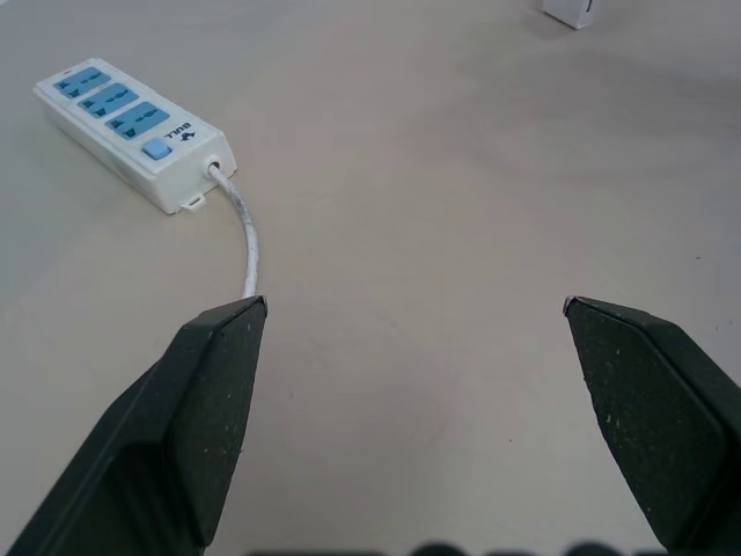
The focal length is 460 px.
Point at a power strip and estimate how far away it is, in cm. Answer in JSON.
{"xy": [163, 150], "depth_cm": 26.4}
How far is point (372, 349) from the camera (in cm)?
21.9
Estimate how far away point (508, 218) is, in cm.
26.2
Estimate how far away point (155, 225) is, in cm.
27.6
